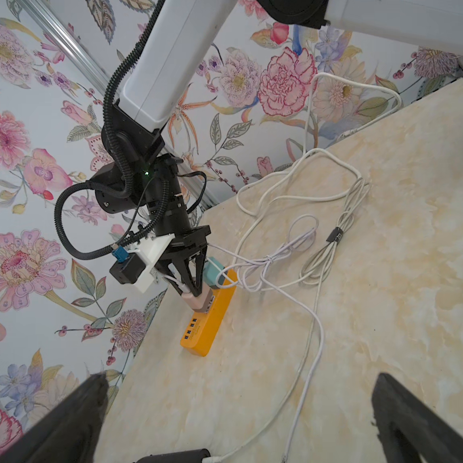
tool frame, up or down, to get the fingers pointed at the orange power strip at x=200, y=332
down

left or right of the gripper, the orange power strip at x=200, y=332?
left

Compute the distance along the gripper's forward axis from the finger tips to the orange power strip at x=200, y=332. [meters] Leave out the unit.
0.285

